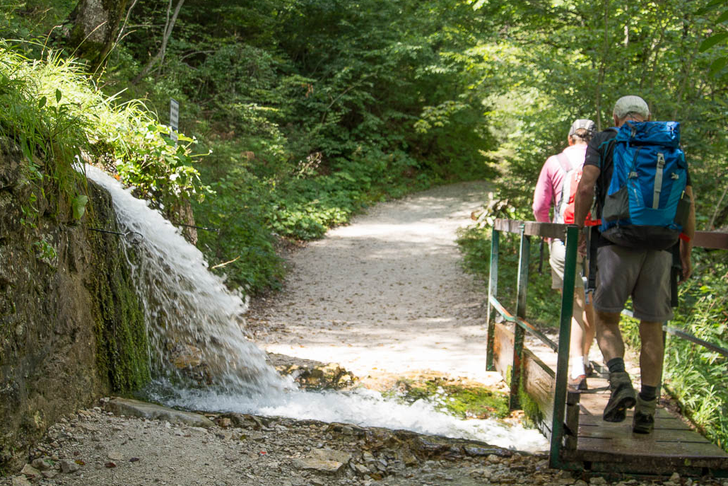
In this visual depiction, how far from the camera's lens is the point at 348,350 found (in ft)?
24.4

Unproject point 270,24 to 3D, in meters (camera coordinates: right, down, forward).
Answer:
(-2.47, -5.76, 18.58)

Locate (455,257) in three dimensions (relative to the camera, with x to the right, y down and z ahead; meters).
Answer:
(1.68, 0.27, 12.94)

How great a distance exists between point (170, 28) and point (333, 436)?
26.9ft

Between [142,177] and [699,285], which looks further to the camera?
[699,285]

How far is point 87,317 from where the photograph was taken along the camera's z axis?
448 cm

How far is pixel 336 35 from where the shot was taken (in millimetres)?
20576

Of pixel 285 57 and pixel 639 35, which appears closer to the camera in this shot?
pixel 639 35

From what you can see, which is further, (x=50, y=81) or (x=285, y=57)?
(x=285, y=57)

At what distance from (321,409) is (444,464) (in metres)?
1.28

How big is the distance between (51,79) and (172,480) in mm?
2882

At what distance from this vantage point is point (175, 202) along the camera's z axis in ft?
21.0

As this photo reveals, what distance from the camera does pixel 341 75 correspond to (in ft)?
63.3

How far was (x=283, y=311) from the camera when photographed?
9.40 meters

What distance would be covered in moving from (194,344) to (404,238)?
367 inches

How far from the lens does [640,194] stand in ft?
12.6

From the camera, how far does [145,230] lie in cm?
528

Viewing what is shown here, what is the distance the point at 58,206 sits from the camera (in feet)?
13.5

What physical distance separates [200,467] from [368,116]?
17188 mm

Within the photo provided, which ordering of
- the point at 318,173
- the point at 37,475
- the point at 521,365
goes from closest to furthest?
the point at 37,475
the point at 521,365
the point at 318,173

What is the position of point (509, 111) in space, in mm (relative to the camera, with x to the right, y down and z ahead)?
(2628, -2379, 12707)

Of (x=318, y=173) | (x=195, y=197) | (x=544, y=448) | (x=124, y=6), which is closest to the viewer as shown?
(x=544, y=448)

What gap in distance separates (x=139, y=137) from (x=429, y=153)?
1720 centimetres
